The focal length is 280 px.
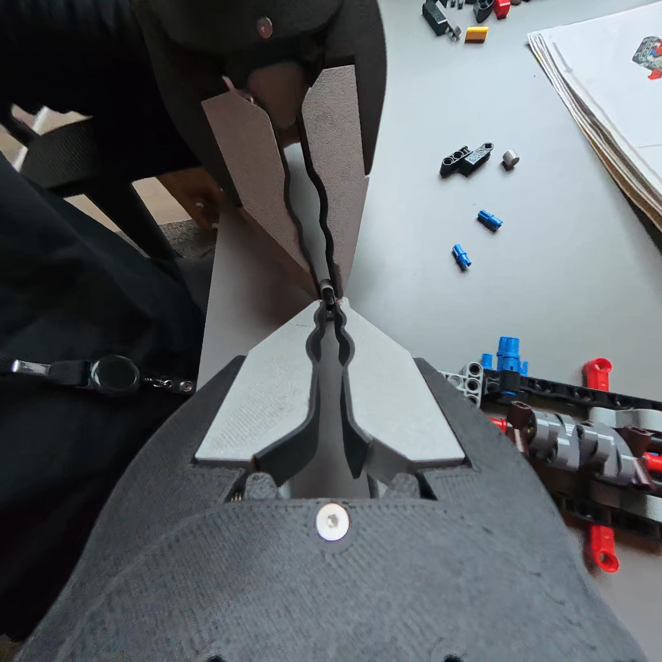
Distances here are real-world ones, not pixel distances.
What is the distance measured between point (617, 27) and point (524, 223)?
0.194m

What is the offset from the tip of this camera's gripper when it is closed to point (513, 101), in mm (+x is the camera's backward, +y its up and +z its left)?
(-53, 156, -135)

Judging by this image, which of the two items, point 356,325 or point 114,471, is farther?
point 114,471

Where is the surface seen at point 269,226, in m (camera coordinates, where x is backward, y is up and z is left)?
(-0.134, 0.050, 0.030)

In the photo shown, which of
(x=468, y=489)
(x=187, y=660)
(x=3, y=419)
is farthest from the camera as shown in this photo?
(x=3, y=419)

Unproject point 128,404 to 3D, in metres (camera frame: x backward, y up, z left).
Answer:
(-0.197, -0.052, 0.144)

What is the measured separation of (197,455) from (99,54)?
0.302 m

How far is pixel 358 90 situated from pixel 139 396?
0.755ft

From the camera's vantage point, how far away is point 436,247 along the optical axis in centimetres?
17.7

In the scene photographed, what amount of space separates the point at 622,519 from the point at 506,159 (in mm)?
204

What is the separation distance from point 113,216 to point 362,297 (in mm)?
383

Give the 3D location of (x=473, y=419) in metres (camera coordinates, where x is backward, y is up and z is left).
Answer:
(-0.074, -0.024, -0.038)

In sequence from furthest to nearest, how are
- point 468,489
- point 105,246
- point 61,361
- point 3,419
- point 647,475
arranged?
point 105,246 > point 61,361 > point 3,419 > point 647,475 > point 468,489

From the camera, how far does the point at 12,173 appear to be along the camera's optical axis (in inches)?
6.81

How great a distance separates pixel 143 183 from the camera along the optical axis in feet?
4.329

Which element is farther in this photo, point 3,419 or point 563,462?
point 3,419

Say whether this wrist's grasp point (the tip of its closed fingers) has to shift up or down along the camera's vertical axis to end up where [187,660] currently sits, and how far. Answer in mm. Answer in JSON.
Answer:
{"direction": "down", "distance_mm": 57}

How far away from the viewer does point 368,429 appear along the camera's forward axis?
0.232 ft

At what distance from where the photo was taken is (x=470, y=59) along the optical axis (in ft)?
0.745

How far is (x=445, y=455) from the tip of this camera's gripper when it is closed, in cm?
10.1

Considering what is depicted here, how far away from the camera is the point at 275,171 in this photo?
125 millimetres

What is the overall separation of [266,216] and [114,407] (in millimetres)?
168

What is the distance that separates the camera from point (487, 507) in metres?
0.056

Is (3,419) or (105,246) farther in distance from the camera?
(105,246)

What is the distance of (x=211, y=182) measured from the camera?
2.979 ft

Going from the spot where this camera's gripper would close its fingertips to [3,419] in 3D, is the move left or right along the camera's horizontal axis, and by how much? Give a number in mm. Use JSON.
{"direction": "left", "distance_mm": 173}

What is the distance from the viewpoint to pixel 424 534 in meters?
0.048
